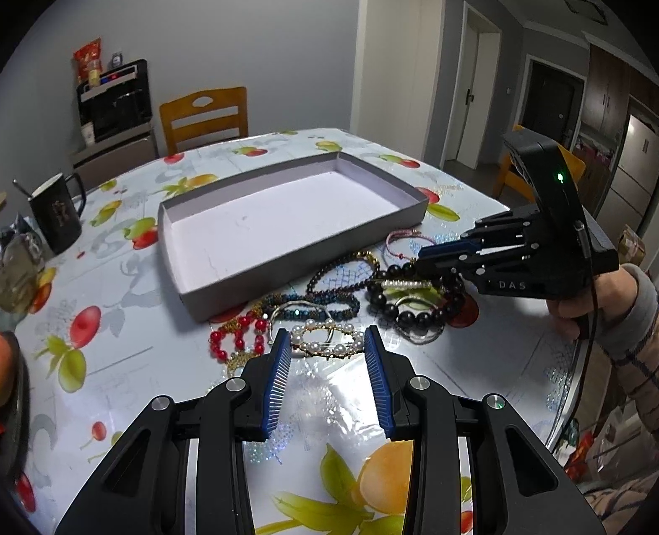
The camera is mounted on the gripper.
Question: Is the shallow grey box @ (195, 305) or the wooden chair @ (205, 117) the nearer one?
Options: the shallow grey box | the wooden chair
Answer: the shallow grey box

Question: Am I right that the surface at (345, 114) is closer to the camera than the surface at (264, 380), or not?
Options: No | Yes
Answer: No

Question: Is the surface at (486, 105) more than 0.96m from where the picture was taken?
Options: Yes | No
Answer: Yes

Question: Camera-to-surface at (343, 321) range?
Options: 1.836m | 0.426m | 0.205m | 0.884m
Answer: 0.205m

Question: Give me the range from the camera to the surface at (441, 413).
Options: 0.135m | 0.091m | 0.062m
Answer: 0.062m

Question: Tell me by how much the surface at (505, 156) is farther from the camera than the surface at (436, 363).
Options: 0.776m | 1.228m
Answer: 0.776m

